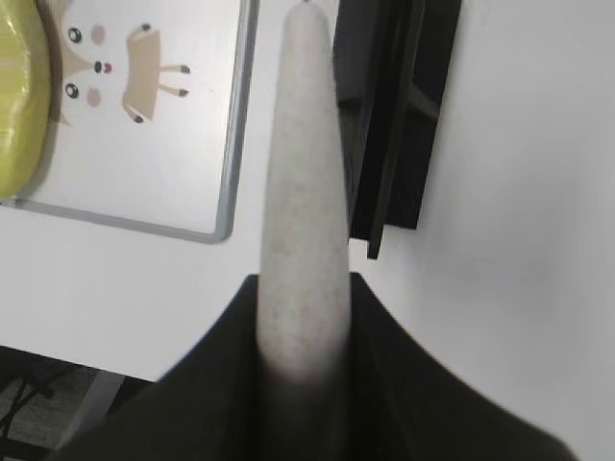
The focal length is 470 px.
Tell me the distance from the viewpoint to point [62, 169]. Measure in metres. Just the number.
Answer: 0.363
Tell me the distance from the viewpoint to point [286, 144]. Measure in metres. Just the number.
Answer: 0.097
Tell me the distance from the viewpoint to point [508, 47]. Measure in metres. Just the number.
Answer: 0.314
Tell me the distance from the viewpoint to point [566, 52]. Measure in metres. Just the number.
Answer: 0.310
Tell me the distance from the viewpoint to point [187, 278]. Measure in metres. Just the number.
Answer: 0.371
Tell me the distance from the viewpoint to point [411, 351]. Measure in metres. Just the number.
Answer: 0.082
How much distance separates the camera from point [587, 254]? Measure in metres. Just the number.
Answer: 0.331
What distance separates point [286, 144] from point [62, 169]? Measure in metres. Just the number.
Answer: 0.324
